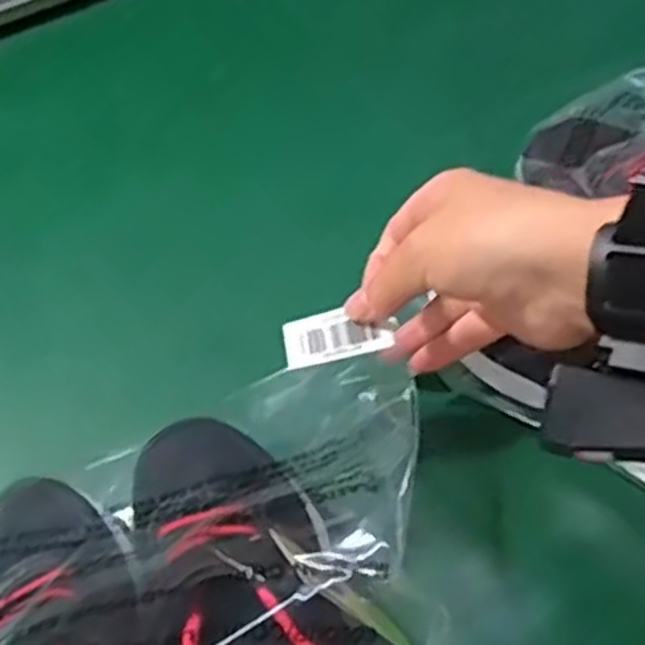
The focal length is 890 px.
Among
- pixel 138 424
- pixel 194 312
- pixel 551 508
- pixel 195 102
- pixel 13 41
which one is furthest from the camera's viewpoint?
pixel 13 41

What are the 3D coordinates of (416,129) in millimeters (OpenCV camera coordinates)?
(60, -122, 588)

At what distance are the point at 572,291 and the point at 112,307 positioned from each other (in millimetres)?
316

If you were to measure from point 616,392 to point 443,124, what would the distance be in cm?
30.9

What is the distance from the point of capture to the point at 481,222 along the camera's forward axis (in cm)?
35.4

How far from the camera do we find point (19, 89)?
2.235ft

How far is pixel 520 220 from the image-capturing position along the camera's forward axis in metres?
0.343

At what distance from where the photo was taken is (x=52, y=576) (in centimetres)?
38.3

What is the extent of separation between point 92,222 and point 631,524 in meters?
0.379

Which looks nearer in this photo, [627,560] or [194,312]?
[627,560]

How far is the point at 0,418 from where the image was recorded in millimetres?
510

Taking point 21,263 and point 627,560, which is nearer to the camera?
point 627,560

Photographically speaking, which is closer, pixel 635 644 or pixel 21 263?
pixel 635 644

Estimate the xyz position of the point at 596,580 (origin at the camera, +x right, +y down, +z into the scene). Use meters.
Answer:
(0.127, 0.120, 0.403)

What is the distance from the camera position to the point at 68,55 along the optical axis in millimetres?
694

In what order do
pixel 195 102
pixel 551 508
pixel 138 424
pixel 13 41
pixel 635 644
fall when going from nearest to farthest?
1. pixel 635 644
2. pixel 551 508
3. pixel 138 424
4. pixel 195 102
5. pixel 13 41

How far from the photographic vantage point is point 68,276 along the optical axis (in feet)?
1.872

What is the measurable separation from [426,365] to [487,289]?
0.106 meters

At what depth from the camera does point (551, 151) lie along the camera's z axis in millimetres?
505

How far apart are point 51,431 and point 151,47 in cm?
30.6

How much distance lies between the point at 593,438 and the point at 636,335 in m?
0.041

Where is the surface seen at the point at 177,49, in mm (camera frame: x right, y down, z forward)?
(-103, -192, 660)

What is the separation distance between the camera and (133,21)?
0.703m
